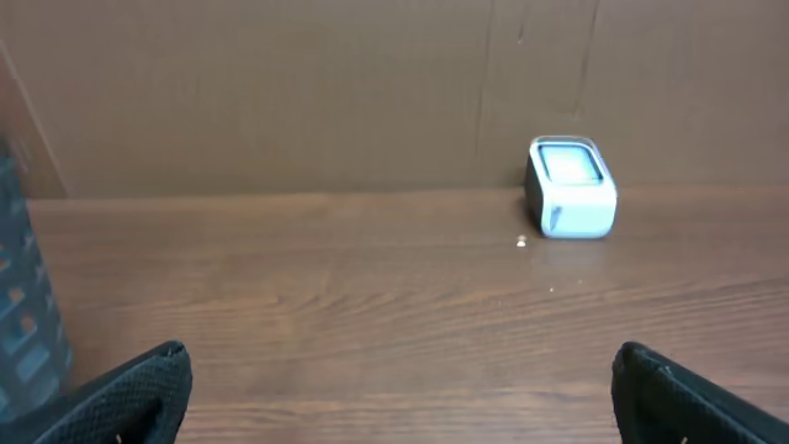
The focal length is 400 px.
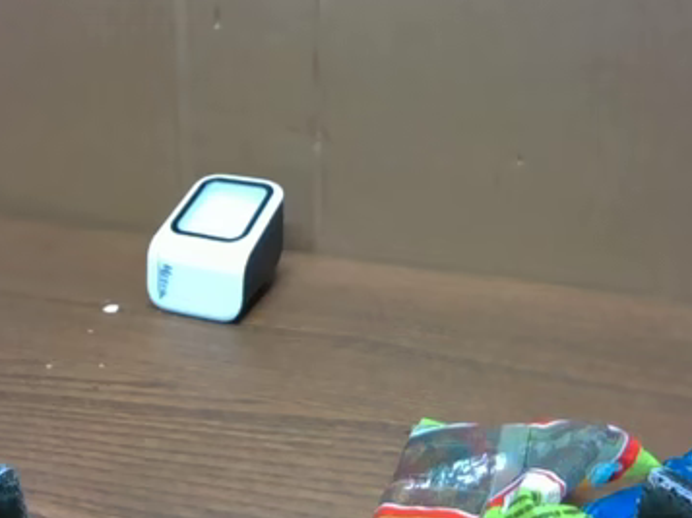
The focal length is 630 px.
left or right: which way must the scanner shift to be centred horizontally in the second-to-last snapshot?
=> left
